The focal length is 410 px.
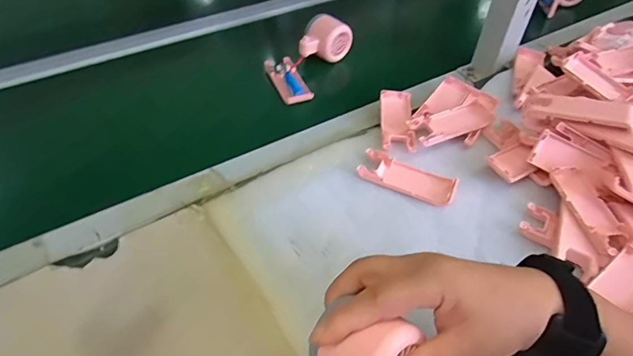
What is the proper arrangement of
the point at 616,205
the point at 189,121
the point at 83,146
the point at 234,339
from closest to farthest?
1. the point at 234,339
2. the point at 616,205
3. the point at 83,146
4. the point at 189,121

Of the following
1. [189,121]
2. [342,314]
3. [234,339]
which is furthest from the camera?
[189,121]

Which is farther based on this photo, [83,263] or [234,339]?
[83,263]

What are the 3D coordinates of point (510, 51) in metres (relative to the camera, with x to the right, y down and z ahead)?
(0.279, -0.182, 0.604)

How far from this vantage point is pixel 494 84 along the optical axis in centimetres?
60.4

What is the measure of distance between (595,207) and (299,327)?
12.76 inches

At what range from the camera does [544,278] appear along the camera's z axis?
264mm

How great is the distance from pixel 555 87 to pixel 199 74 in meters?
0.566

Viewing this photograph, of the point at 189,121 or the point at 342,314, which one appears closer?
the point at 342,314

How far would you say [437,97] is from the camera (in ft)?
1.952

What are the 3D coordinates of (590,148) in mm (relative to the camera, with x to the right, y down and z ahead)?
(293, -32, 452)

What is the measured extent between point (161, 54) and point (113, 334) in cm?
53.1

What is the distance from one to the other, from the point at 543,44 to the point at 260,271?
0.600 meters

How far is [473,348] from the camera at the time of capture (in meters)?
0.234

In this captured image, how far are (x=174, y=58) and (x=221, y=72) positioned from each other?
85 mm

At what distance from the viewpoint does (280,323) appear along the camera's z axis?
1.180 feet

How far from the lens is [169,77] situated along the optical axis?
73.4 centimetres

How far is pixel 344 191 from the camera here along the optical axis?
456 mm

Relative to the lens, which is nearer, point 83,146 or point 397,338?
point 397,338

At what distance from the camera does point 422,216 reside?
436 millimetres

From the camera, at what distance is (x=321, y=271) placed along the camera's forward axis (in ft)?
1.292

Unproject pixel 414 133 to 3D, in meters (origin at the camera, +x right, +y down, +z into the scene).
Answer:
(0.119, -0.054, 0.504)

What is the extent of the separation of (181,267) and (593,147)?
446mm
